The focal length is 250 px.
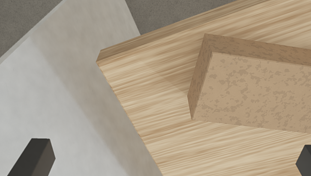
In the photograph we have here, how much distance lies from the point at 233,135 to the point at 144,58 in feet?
0.470

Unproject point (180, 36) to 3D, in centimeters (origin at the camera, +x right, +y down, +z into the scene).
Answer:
(2.2, -4.6, 22.5)

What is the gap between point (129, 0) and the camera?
3.705 feet

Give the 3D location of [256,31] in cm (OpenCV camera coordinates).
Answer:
(8.8, -5.0, 22.2)

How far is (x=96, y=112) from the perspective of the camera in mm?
541

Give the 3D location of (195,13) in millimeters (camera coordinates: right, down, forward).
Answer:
(182, -344, 1161)

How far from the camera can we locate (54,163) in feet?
1.208

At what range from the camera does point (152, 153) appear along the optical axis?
311mm

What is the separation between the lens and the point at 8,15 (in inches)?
46.10

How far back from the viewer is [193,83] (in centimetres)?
23.8

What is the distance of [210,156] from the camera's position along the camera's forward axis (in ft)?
1.030

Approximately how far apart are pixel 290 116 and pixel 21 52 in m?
0.356

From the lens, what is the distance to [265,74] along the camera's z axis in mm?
202

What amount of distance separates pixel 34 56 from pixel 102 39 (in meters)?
0.321

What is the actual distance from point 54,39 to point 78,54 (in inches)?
3.14

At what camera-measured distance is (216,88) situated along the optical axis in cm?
21.0
